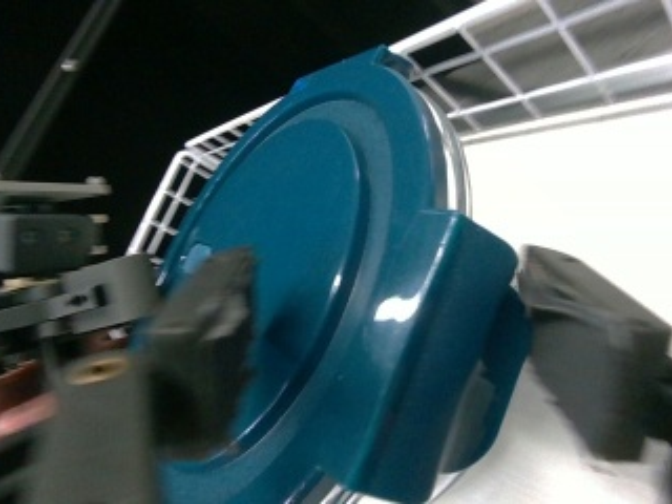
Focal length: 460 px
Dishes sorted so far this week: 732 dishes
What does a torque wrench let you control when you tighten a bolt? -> The tightening torque
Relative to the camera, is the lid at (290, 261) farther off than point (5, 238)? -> no
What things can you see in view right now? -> I can see a glossy teal lid on a container, a white wire rack, and dark gripper fingers.
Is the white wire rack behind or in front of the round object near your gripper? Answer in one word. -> Behind
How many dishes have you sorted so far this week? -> I have sorted 732 dishes so far this week.
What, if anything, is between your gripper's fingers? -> The latch side of a teal-lidded container is between my gripper's fingers.
